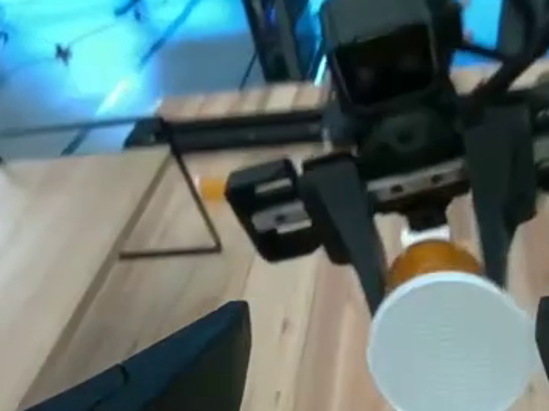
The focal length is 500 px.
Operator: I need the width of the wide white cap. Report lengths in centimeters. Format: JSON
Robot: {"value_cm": 4.4}
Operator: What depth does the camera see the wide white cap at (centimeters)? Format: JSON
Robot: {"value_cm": 13.7}
